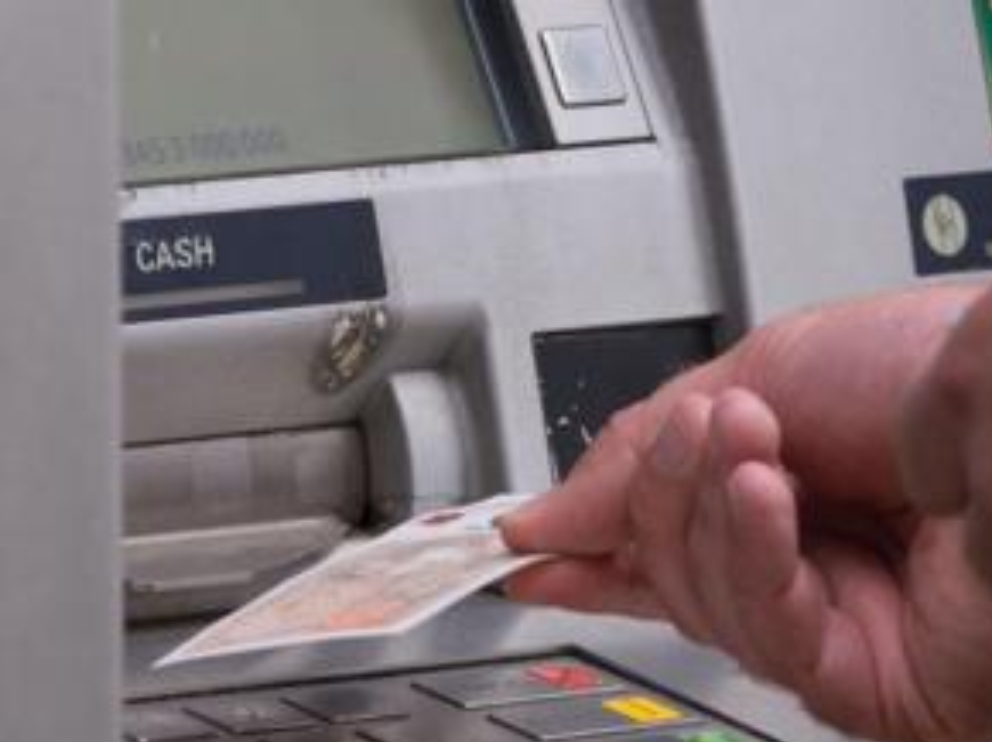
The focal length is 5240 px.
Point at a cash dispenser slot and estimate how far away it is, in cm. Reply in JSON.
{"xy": [289, 494], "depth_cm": 130.0}
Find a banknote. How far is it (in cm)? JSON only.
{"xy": [371, 586], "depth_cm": 113.6}
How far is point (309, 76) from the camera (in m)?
1.309
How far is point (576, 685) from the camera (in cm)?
117.8
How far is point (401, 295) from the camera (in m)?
1.301
